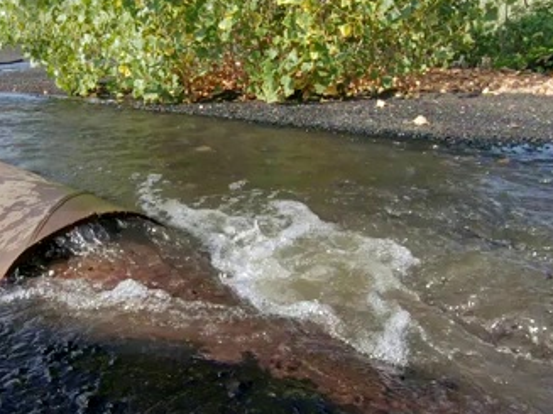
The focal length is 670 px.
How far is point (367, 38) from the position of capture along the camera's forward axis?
12.7 meters

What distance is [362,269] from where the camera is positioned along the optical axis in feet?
18.0

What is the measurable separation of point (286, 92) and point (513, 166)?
5205 mm

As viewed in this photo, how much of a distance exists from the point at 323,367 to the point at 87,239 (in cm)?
231

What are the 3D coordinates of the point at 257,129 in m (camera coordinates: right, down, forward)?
(-0.32, -1.28, 11.08)

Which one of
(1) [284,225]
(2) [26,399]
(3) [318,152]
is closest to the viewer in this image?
(2) [26,399]

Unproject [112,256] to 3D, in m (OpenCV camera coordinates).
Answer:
(-1.31, 0.39, 5.18)

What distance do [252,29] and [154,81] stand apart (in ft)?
6.99

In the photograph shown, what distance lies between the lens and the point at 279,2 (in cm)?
1177

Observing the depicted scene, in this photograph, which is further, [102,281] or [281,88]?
[281,88]

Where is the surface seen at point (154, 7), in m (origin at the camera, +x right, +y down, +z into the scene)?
(-2.21, -3.62, 12.01)

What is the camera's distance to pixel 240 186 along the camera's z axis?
7.88 m

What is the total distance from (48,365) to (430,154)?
6533mm

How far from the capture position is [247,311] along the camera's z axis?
470 centimetres

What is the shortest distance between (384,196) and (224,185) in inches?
73.2

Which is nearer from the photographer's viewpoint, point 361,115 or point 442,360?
point 442,360

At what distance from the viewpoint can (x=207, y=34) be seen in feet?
41.6

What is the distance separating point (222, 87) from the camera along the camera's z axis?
14.1 m

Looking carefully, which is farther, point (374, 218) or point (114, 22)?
point (114, 22)

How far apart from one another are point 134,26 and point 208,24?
142 centimetres

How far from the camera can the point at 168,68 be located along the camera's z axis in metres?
12.9

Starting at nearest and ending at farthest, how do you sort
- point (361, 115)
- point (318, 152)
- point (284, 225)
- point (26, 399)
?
1. point (26, 399)
2. point (284, 225)
3. point (318, 152)
4. point (361, 115)

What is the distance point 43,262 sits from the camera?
514cm
